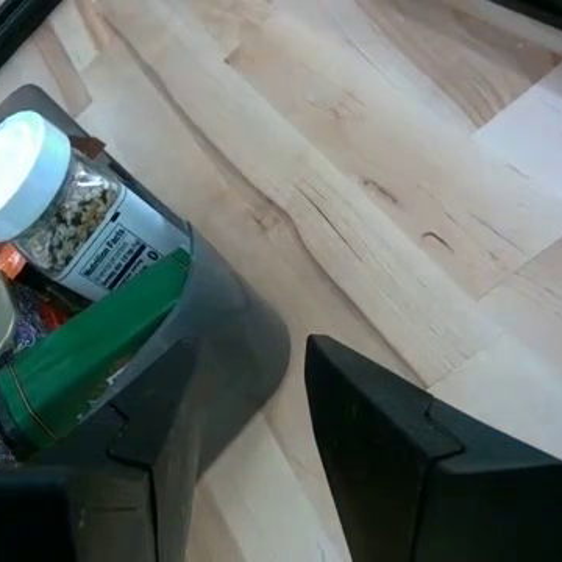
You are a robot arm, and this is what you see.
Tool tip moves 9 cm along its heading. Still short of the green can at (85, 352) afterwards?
No.
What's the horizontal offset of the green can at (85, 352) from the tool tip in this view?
Left by 5.0 cm.
